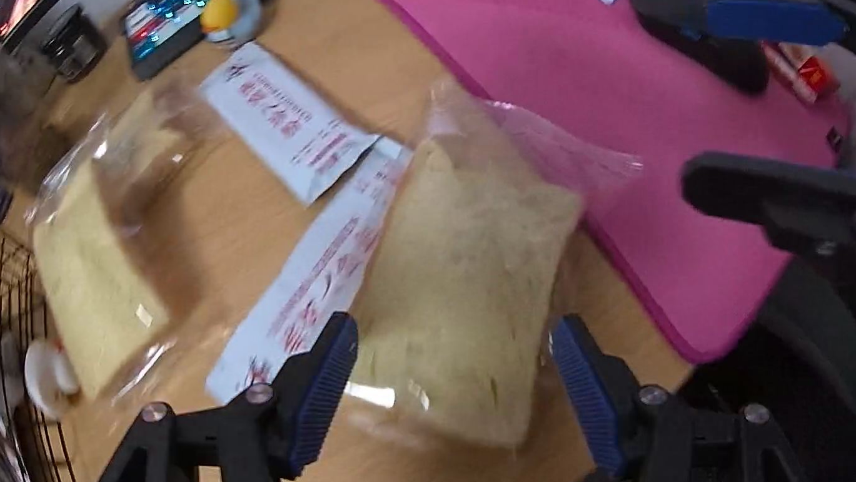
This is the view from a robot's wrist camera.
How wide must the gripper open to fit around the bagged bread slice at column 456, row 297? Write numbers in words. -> Seven centimetres.
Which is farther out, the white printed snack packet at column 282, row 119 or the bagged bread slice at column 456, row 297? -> The white printed snack packet.
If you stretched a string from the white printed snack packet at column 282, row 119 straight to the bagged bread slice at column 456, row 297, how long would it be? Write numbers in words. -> Thirteen centimetres.
